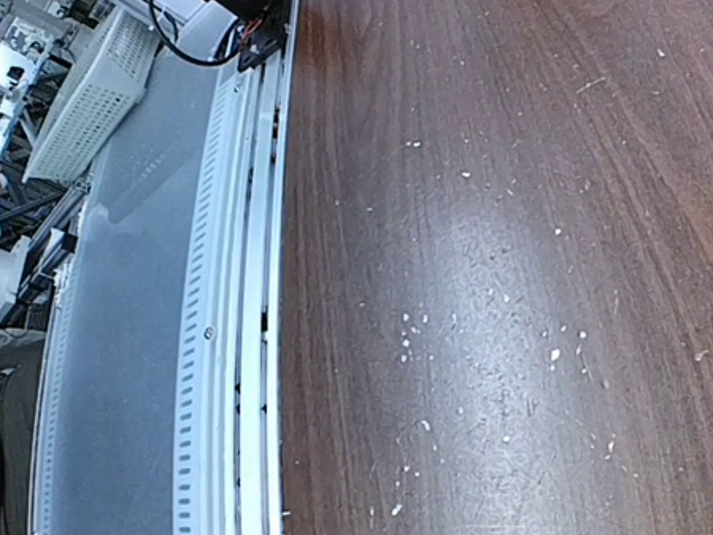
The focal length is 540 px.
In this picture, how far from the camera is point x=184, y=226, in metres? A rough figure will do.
roughly 0.52 m
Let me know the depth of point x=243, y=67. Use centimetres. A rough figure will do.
roughly 55 cm
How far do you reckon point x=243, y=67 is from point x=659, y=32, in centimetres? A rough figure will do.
roughly 43 cm
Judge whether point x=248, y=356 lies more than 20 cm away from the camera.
yes
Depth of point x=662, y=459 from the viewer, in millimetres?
roughly 181 mm
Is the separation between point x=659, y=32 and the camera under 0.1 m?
no
